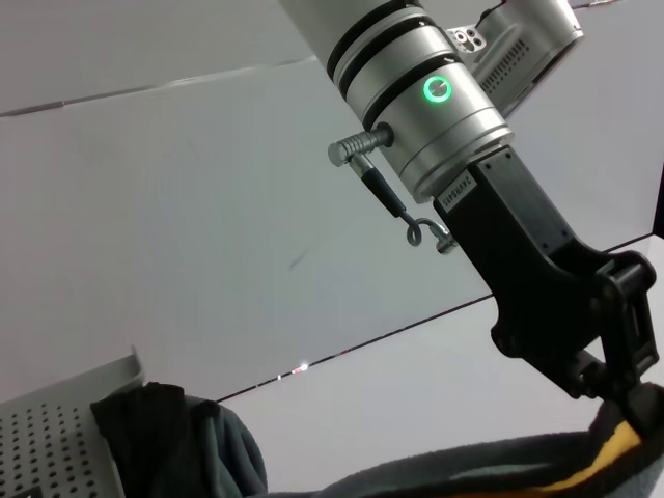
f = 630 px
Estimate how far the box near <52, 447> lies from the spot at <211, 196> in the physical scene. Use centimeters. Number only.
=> 33.6
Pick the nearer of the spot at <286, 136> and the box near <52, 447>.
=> box near <52, 447>
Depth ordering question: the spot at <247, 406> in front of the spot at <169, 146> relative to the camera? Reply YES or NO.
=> NO
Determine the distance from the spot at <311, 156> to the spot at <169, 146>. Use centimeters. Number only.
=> 16.1
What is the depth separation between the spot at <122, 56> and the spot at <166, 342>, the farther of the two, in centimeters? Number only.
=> 14.5
